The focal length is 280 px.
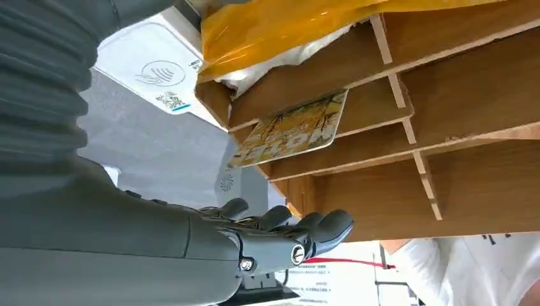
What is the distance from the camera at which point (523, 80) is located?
13.3 centimetres

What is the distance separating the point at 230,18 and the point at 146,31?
0.054m

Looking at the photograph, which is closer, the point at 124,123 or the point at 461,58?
the point at 461,58

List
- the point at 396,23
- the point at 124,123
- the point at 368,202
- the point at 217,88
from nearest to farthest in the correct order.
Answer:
the point at 396,23 < the point at 217,88 < the point at 368,202 < the point at 124,123

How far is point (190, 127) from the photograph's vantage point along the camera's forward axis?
76.08 inches

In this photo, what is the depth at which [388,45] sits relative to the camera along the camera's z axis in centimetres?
11.9

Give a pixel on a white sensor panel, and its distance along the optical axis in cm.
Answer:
(153,64), 19.5 cm

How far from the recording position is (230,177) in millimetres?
1369

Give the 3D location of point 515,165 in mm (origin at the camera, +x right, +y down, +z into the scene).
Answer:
(167, 7, 186)

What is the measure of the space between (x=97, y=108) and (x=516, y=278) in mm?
2019

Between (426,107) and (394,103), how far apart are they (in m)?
0.028

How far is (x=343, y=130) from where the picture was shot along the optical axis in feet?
0.498

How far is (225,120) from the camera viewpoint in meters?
0.173

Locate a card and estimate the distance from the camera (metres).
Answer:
[295, 129], 0.128 metres

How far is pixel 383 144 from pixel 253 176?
123.0 cm

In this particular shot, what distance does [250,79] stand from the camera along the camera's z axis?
164 millimetres

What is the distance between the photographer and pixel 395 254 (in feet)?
2.142

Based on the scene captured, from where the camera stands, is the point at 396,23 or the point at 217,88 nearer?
the point at 396,23

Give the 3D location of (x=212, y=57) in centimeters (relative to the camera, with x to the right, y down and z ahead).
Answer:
(-3.4, -5.6, 15.9)
